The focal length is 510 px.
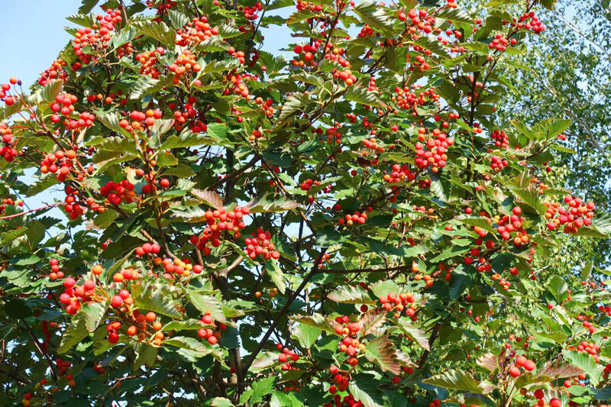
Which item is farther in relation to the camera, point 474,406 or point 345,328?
point 345,328

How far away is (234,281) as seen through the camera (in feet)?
17.1

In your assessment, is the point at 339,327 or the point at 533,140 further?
the point at 533,140

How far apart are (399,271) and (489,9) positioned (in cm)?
253

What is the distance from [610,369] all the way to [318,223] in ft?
7.78

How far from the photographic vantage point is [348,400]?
3.70 m

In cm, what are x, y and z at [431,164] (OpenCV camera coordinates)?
(95, -29, 385)

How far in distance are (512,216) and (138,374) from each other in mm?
3256

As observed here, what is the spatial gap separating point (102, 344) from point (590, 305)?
457cm

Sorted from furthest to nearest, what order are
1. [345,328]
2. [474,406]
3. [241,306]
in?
[241,306] → [345,328] → [474,406]

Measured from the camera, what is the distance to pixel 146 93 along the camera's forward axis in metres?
3.77

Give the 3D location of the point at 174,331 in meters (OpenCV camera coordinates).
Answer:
(-0.79, 0.77, 3.09)

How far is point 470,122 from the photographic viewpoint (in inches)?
189

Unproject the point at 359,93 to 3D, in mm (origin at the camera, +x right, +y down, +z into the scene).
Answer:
(378, -772, 3576)

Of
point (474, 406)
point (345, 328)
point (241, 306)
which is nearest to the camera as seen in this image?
point (474, 406)

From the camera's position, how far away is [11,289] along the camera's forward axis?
4113mm

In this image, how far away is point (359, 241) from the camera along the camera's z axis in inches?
164

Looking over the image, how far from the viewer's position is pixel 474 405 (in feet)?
9.20

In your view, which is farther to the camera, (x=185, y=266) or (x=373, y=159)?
(x=373, y=159)

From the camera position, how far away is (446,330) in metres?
4.46

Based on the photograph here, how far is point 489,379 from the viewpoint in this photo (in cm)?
304

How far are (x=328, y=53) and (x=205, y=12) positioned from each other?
146cm

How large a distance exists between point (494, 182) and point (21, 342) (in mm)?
4615
